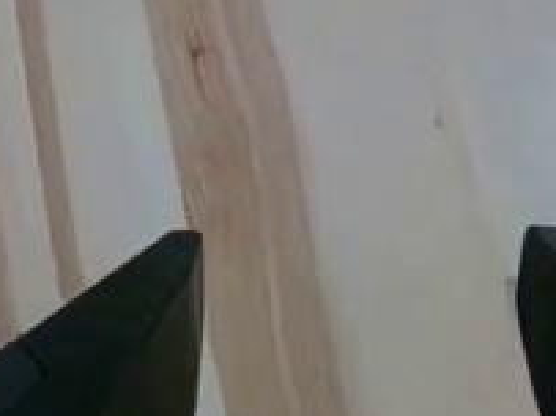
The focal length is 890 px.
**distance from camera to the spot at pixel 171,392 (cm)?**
Looks like 8.9 centimeters.

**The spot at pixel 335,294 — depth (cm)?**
Its depth is about 27.1 centimeters.

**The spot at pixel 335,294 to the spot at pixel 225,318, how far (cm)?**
About 3.4 centimeters apart.

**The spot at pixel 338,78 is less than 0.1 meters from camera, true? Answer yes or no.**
No

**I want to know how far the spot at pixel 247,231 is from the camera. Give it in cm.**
27.7 centimeters, roughly.

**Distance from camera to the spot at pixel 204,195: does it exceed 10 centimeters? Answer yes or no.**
Yes

